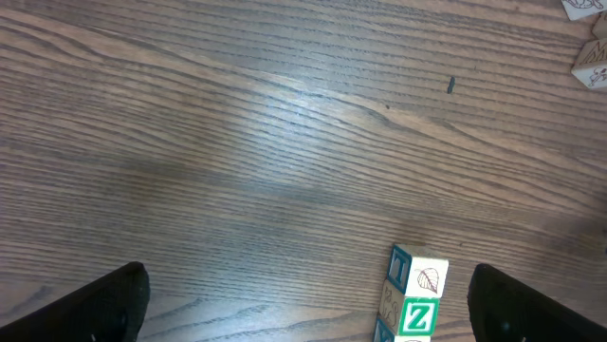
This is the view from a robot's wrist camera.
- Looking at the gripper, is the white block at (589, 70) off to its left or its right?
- Right.
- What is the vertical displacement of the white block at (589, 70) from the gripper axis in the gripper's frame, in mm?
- 36 mm up.
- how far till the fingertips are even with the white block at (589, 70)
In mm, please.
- 194 mm.
